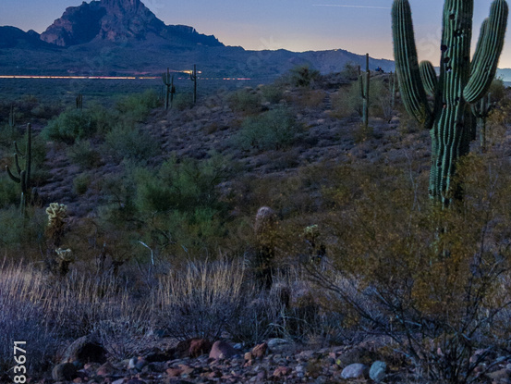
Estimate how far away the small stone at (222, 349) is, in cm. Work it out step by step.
Endpoints: (210, 351), (239, 351)
True size ≈ 28.8 cm
Size in pixels = 239 - 210 = 29 px
Focal length ≈ 710 px
Distance from the camera = focal length × true size / size in pixels = 710 × 28.8 / 29 = 705.1 cm
